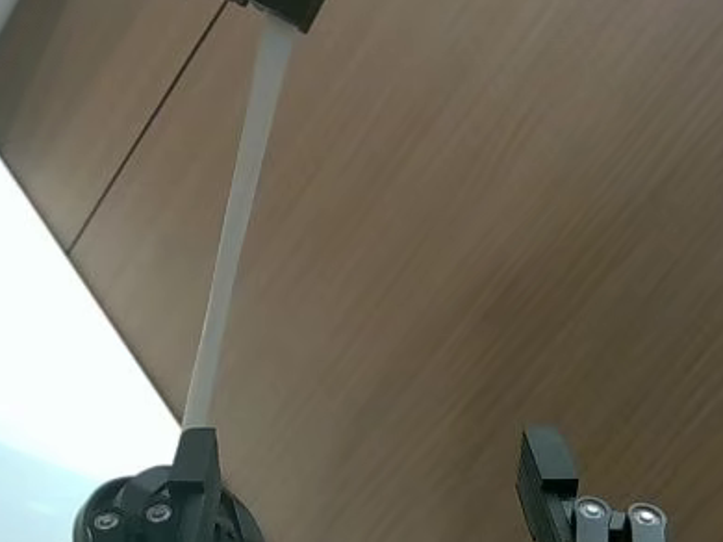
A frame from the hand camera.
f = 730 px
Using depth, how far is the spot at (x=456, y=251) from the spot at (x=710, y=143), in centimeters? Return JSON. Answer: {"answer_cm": 15.9}
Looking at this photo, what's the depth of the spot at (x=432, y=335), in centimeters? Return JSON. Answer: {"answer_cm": 47.8}
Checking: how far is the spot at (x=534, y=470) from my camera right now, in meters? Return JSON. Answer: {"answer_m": 0.159}
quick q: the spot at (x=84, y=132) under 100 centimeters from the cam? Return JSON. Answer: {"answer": true}
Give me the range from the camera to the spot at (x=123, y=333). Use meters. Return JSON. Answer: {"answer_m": 0.650}
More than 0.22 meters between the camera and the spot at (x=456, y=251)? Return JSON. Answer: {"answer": true}
